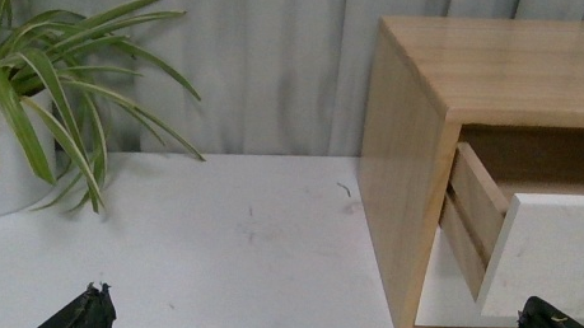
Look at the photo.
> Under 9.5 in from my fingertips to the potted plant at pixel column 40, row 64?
No
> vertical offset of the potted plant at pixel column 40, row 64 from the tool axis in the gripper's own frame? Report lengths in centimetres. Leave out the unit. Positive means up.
-6.6
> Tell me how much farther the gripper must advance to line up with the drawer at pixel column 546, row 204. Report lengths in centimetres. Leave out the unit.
13.0
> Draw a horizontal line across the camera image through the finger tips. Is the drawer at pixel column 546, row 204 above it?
Yes
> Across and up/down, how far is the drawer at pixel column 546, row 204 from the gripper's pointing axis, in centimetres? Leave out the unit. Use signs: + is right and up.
(12.9, -6.1)
